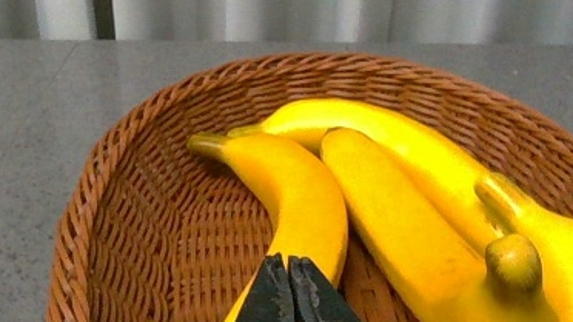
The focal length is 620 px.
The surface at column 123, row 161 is 6 centimeters above the tabletop.
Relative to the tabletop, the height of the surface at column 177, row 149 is 4 centimeters.
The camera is 23 centimeters above the tabletop.
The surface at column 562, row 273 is 6 centimeters above the tabletop.
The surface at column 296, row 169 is 5 centimeters above the tabletop.
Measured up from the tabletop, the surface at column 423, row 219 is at 5 centimeters.
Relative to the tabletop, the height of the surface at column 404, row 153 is 4 centimeters.
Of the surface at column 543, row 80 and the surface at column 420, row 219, the surface at column 420, row 219 is higher.
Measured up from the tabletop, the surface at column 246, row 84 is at 6 centimeters.
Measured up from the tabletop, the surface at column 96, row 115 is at 0 centimeters.
